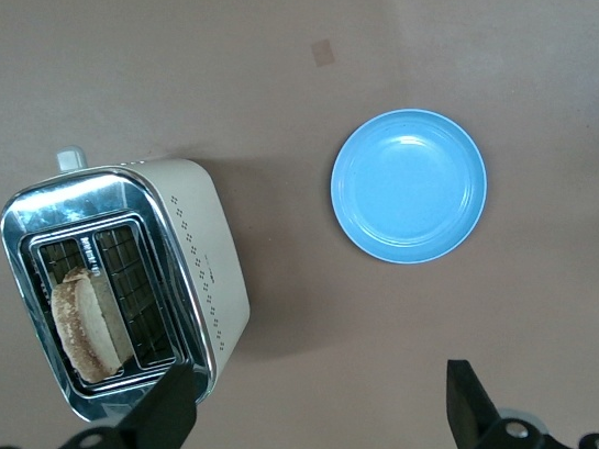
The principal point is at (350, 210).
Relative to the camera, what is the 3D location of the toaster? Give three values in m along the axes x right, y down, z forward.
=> [-0.192, 0.011, 0.384]
